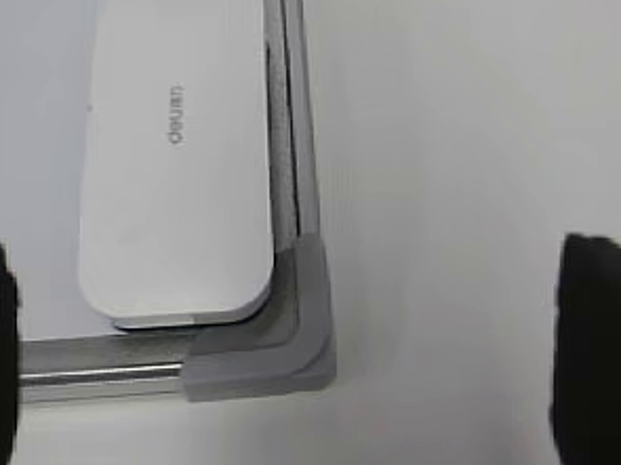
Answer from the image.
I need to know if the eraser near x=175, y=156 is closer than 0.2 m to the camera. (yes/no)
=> No.
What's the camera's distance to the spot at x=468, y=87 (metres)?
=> 0.396 m.
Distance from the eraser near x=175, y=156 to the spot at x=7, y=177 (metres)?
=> 0.079 m.
